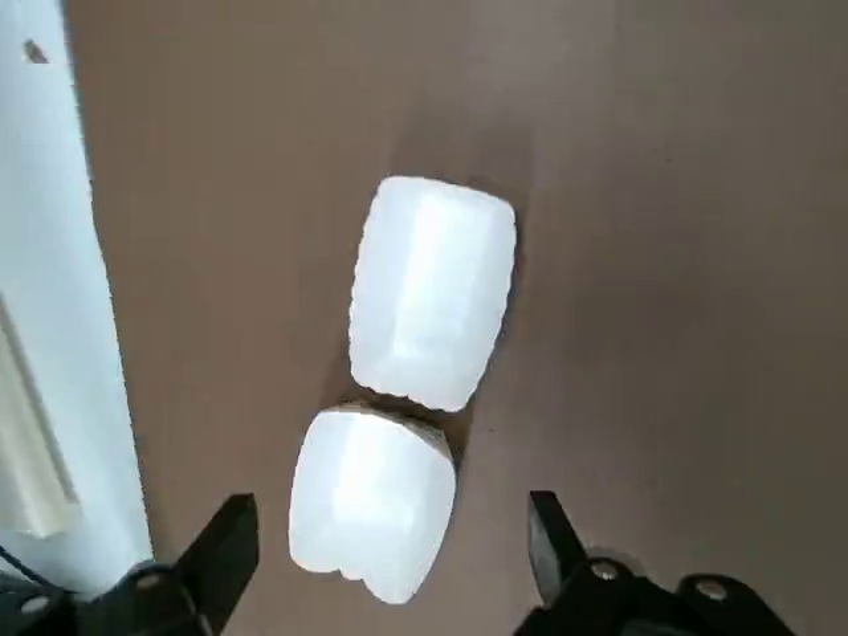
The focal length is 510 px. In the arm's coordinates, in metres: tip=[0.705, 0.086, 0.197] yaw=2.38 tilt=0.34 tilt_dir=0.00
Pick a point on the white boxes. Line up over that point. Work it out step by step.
White boxes: at (432, 292)
Spot straight below the gripper: (475, 331)
Error right in the picture ≈ -0.024 m
Error up in the picture ≈ 0.023 m
Picture right, in the arm's axes = (cos(yaw), sin(yaw)) = (cos(2.38), sin(2.38)) = (-0.724, 0.690)
Picture up, in the arm's axes = (-sin(yaw), cos(yaw)) = (-0.690, -0.724)
Move = error right × picture right + error up × picture up = -0.024 × (-0.724, 0.690) + 0.023 × (-0.690, -0.724) = (0.002, -0.033) m
Goal = tip + move = (0.705, 0.086) + (0.002, -0.033) = (0.707, 0.053) m
Length of the move = √(0.002² + (-0.033)²) = 0.033 m
Lined up before moving (within 0.02 m)? 0.033 ≥ 0.02, so no
